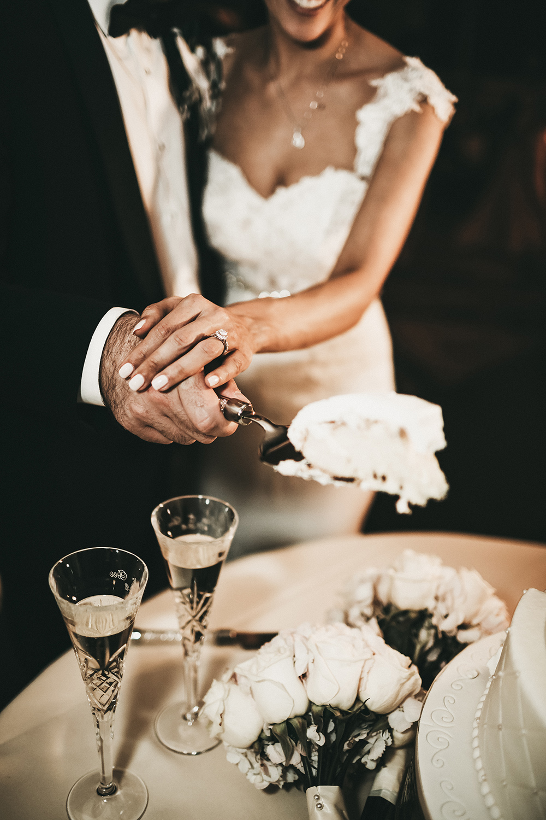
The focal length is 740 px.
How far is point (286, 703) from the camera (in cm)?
48.6
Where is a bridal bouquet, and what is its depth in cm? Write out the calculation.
Location: (424, 608)
Opposite edges: (344, 595), (508, 621)
Size in the image = √((508 − 344)² + (621 − 595)²) = 166 px
Actual size ≈ 13.7 cm
Distance = focal length × actual size ÷ size in the image = 740 × 13.7 ÷ 166 = 61.1 cm
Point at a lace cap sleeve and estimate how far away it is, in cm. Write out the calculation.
Location: (396, 106)
Opposite edges: (354, 169), (433, 71)
Size in the image = √((433 − 354)² + (169 − 71)²) = 126 px
Actual size ≈ 14.2 cm
Distance = focal length × actual size ÷ size in the image = 740 × 14.2 ÷ 126 = 83.4 cm
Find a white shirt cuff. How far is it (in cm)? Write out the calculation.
Location: (96, 357)
Opposite edges: (83, 403), (112, 308)
Size in the image = √((112 − 83)² + (403 − 308)²) = 99 px
Actual size ≈ 9.0 cm
Distance = focal length × actual size ÷ size in the image = 740 × 9.0 ÷ 99 = 67.3 cm
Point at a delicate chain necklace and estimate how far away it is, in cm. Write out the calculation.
Location: (313, 101)
Opposite edges: (292, 144), (346, 40)
Size in the image = √((346 − 292)² + (144 − 40)²) = 117 px
Actual size ≈ 13.3 cm
Distance = focal length × actual size ÷ size in the image = 740 × 13.3 ÷ 117 = 84.1 cm
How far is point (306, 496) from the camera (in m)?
1.018
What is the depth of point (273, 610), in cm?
73.5
